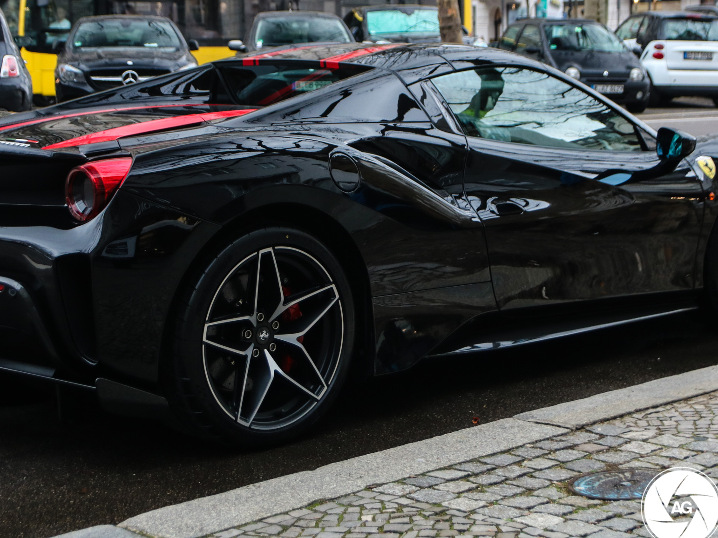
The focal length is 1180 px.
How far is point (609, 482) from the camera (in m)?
3.273
